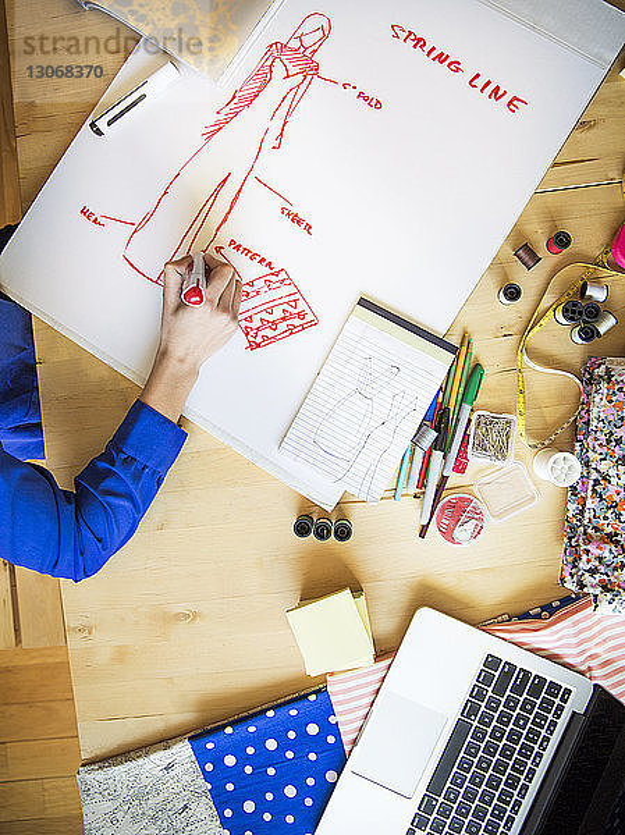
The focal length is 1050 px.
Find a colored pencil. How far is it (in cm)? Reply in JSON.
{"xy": [460, 393], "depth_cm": 122.0}
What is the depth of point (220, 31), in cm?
119.9
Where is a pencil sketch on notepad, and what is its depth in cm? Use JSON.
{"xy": [368, 401], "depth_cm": 119.2}
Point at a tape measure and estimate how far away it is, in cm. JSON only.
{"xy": [538, 329], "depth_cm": 121.8}
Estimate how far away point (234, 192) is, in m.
1.205
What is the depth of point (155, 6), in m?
1.202
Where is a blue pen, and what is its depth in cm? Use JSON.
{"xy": [416, 454], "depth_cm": 121.4}
